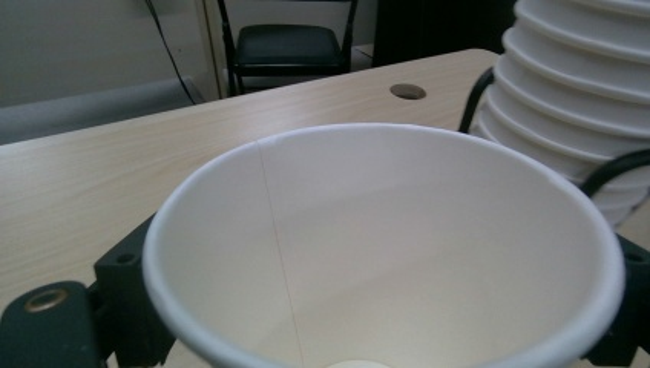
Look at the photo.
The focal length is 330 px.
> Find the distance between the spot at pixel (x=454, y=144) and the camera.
approximately 3.6 inches
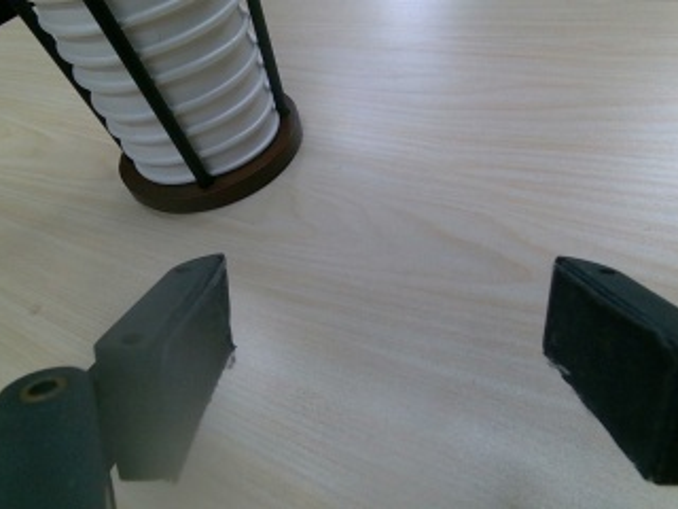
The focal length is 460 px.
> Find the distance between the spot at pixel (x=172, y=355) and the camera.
approximately 2.8 inches
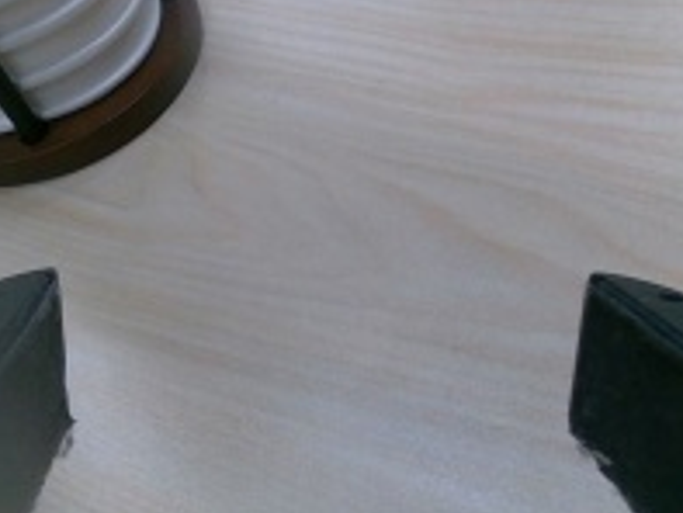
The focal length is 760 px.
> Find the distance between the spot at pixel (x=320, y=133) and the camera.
approximately 8.2 inches
